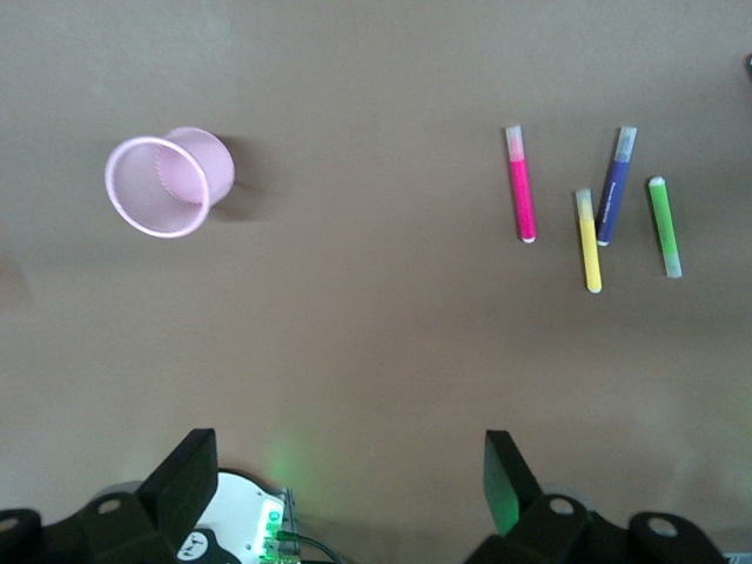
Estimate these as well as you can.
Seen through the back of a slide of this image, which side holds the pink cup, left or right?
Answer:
right
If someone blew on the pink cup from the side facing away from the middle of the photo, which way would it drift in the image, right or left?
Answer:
right
